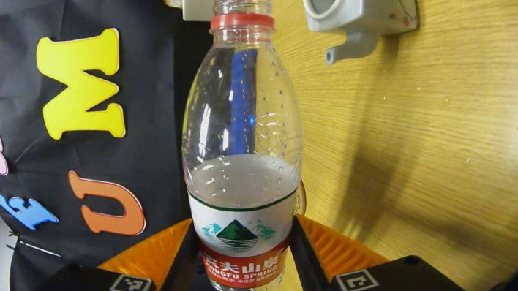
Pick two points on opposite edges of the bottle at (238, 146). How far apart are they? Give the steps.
Real size ≈ 5.2 cm
Endpoints: (182, 146), (301, 146)
Apparent size = 301 - 182 = 119 px
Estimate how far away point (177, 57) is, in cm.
56.6
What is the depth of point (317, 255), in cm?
8.6
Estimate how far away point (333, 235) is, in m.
0.104
